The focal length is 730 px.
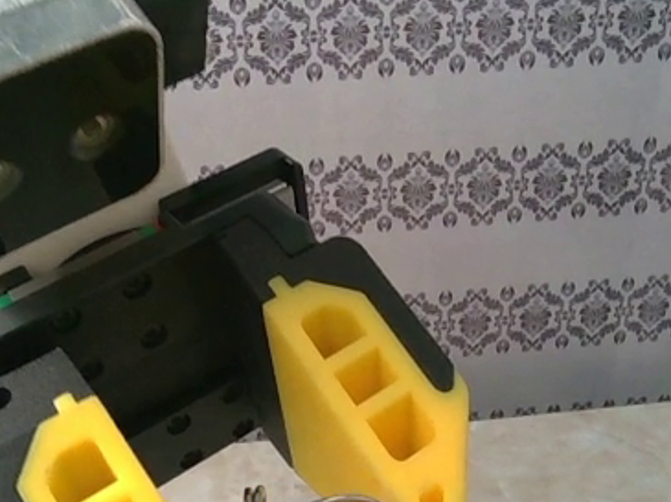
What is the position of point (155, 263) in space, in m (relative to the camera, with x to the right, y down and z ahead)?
(-0.038, 0.003, 0.150)

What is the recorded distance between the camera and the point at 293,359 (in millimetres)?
141

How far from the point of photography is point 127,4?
0.343ft

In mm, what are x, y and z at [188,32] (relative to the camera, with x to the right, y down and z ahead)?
(-24, -36, 120)

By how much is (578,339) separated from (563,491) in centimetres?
20.5

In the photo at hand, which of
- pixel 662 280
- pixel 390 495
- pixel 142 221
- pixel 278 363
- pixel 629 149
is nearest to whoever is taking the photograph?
pixel 390 495

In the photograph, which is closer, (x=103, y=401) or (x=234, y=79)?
(x=103, y=401)

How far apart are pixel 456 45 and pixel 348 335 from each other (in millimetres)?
524

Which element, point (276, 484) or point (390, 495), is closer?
point (390, 495)

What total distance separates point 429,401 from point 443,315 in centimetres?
57.7

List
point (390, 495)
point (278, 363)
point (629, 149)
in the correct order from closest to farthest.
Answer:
point (390, 495) → point (278, 363) → point (629, 149)

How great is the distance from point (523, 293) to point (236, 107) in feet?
1.063

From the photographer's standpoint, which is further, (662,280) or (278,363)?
(662,280)

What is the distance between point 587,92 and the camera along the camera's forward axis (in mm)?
663

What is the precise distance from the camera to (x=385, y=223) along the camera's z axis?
667mm

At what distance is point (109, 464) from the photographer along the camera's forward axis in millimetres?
120

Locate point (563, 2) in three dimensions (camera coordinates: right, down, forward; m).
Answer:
(0.184, -0.202, 0.634)

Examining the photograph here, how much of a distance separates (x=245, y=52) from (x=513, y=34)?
224mm

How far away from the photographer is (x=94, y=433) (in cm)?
12.3

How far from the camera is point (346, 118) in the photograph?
63.2 cm

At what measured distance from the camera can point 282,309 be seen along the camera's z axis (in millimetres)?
144

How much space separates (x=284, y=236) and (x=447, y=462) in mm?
57

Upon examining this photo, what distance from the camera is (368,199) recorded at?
658 millimetres
